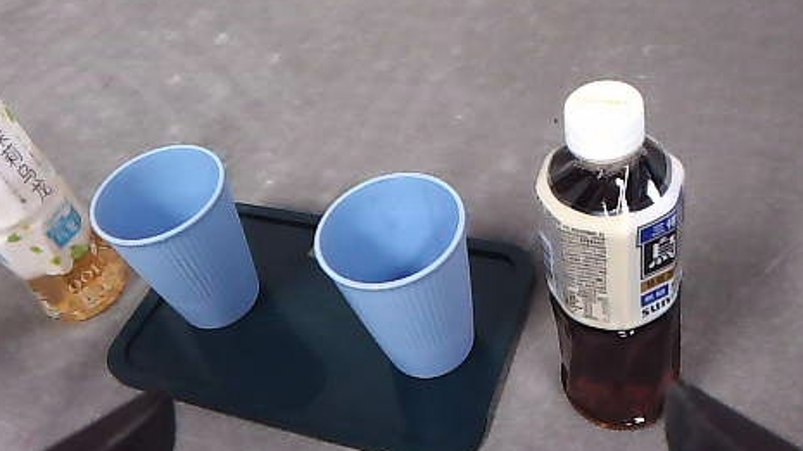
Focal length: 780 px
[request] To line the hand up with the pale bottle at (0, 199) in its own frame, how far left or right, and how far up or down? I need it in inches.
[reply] Left 10.2 inches / down 3.5 inches
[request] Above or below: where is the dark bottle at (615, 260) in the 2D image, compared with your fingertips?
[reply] Above
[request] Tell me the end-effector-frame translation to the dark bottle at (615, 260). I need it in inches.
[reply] Right 3.2 inches / down 2.3 inches / forward 7.5 inches
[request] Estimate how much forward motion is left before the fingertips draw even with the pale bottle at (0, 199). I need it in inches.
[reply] 13.9 inches
